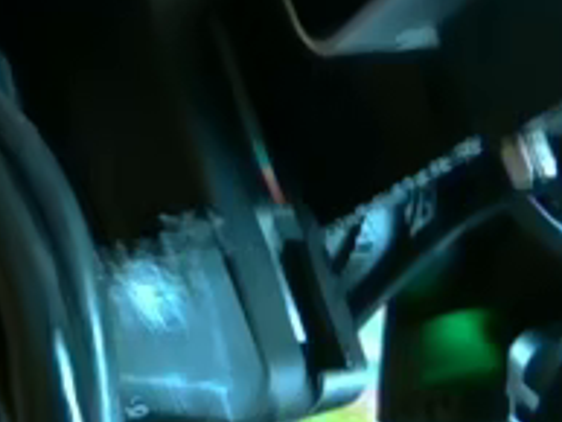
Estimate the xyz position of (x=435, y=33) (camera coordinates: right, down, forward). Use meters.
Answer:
(0.019, -0.023, 0.124)

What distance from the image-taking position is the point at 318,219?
0.15m

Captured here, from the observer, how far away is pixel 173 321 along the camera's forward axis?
4.68 inches

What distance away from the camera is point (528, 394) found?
228mm

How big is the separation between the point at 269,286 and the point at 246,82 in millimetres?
34

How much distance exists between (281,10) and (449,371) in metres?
0.12

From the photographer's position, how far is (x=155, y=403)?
116mm

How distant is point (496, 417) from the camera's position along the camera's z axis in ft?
0.74

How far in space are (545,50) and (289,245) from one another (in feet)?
0.14

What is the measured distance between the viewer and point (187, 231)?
5.05 inches

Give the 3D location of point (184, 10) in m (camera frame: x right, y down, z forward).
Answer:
(-0.015, -0.031, 0.144)

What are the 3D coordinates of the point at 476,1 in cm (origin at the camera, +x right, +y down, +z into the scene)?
(2.3, -2.5, 11.7)

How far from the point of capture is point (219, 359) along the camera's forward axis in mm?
123

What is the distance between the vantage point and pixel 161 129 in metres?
0.13

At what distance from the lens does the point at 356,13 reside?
118 mm

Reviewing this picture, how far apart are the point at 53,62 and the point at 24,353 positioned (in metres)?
0.08

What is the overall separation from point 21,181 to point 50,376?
0.02 m
